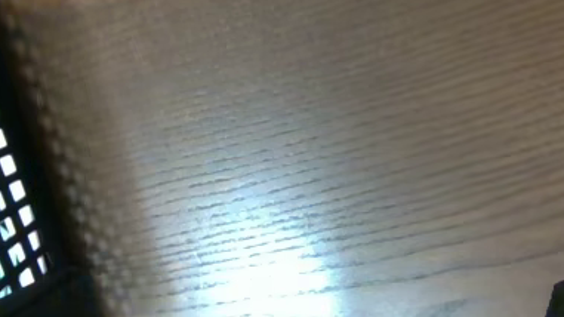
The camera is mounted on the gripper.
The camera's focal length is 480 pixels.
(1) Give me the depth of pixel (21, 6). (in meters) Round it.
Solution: 0.23 m
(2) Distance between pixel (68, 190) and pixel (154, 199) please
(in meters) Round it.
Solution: 0.04 m
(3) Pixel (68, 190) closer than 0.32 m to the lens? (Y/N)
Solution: Y
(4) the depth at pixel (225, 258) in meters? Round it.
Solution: 0.25 m
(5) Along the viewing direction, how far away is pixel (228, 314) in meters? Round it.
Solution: 0.26 m
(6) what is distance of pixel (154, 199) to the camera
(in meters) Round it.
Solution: 0.25 m
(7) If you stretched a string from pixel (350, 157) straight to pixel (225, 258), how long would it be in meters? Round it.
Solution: 0.08 m
